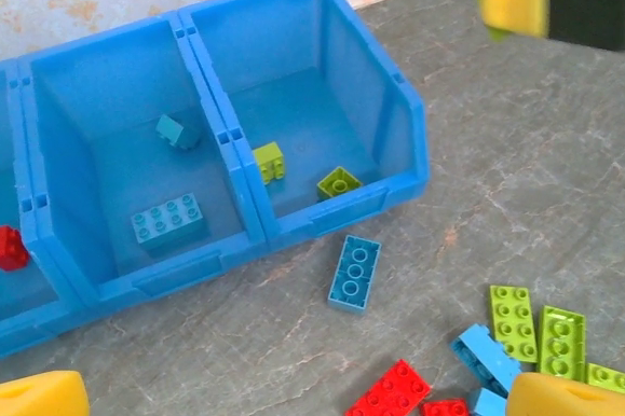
> Suppose a hand passes sideways just in front of the lens, blocking the light blue brick located at (x=486, y=405) earlier than the light blue lego located at (x=170, y=222). From which side, right or left, did it enter?
[A] right
[B] left
[A] right
> From the camera's view, the space between the light blue lego located at (x=170, y=222) and the light blue brick located at (x=486, y=405) lies on which side of the light blue brick located at (x=486, y=405), right or left?
[A] left
[B] right
[A] left
